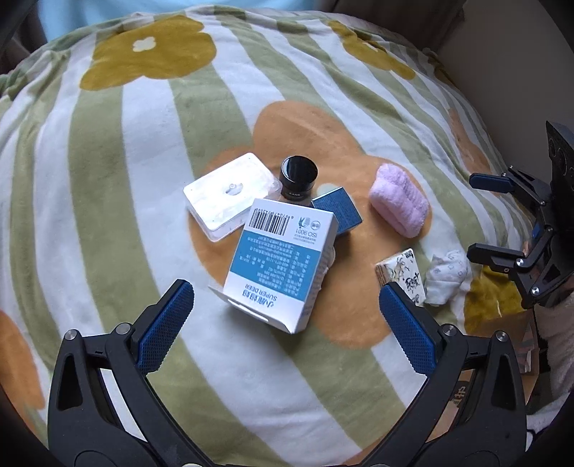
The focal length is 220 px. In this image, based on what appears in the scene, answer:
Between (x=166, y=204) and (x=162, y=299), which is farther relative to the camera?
(x=166, y=204)

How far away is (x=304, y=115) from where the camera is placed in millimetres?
260

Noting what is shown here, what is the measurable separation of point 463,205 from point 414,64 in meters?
0.66

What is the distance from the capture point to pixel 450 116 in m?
0.43

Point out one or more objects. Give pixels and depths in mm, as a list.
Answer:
- white-and-blue carton (282, 265): 145 mm

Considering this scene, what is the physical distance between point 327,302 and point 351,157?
0.564 feet

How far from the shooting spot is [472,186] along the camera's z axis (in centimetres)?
18.5

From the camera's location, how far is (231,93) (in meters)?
0.24

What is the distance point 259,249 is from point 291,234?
0.03m

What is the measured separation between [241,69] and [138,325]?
32.6 centimetres

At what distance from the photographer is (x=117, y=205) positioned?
0.16 m

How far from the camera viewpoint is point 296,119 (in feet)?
0.83

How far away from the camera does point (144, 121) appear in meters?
0.19

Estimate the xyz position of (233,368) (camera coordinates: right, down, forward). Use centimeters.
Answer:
(-4.2, 11.5, 13.8)

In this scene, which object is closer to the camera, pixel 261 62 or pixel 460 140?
pixel 261 62

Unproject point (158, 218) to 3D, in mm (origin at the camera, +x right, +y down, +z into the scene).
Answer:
(-115, 0, 173)

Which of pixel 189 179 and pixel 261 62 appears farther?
pixel 261 62

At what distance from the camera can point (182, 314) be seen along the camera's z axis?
0.09m
